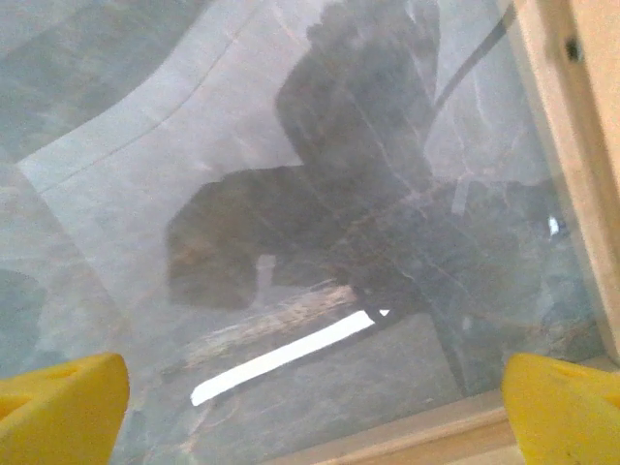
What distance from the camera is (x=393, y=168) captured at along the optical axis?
0.318ft

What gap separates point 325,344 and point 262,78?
0.078 meters

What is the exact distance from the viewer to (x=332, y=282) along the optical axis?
10.9cm

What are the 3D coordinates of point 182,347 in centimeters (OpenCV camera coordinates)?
(-4.2, 3.8, 12.1)

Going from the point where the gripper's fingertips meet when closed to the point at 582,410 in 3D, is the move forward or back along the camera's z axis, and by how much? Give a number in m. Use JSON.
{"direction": "back", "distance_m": 0.026}

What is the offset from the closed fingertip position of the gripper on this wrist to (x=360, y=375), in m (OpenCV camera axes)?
(0.014, 0.011, 0.026)

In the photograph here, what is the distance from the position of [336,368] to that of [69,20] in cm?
11.9

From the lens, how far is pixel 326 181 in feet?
0.326

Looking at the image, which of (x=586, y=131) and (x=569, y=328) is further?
(x=569, y=328)

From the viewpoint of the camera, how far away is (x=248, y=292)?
112 mm

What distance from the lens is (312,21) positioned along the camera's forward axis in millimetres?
87

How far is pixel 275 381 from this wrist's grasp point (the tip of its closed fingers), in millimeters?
35

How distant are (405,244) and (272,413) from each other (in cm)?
7.4

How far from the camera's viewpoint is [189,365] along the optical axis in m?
0.124

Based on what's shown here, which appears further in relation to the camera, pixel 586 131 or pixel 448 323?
pixel 448 323

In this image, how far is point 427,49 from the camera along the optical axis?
87 millimetres

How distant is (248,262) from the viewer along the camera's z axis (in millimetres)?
109

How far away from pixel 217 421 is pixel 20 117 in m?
0.111

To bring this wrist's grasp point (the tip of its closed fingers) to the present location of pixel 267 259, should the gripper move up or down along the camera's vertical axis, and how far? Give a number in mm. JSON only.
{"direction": "up", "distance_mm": 27}

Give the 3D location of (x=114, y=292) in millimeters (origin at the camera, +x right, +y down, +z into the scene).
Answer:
(-61, 19, 116)

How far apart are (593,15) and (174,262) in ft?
0.375

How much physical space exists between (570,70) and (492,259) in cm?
4.8

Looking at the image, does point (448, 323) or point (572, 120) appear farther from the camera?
point (448, 323)

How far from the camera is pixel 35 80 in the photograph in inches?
3.79

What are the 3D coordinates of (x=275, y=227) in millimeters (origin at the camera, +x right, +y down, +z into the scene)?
(-11, -1, 105)
